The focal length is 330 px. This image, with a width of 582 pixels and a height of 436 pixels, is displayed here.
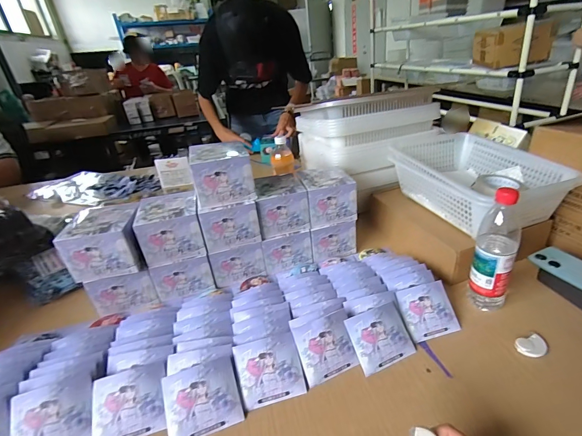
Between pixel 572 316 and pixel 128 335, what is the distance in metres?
0.740

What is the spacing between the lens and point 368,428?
417 mm

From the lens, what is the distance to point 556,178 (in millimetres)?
609

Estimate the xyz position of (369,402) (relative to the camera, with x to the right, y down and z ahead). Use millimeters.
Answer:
(110, 257, 446)

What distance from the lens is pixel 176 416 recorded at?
44.2 centimetres

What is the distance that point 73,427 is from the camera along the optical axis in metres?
0.457

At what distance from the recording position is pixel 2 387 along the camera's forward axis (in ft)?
1.574

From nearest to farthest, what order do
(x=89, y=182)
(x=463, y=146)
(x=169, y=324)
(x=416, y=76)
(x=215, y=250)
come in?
(x=169, y=324) → (x=215, y=250) → (x=463, y=146) → (x=89, y=182) → (x=416, y=76)

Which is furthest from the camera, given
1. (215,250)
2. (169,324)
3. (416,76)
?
(416,76)

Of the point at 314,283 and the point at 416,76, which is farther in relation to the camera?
the point at 416,76

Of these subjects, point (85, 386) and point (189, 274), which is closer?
point (85, 386)

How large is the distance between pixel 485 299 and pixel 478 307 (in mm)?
18

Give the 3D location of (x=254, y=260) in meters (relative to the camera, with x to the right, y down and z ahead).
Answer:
(-0.072, 0.087, 0.684)

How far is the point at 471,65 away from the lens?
1.523m

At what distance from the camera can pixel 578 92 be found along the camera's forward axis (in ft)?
4.960

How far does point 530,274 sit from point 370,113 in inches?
19.45

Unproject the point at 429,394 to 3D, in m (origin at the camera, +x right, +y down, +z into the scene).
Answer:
(0.194, 0.247, 0.438)

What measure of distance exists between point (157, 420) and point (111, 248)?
0.285 m

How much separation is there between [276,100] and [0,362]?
4.450ft

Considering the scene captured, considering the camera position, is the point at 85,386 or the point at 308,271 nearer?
the point at 85,386

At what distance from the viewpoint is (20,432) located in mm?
449

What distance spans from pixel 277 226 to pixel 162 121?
1.847 metres

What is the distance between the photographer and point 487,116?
2.133m
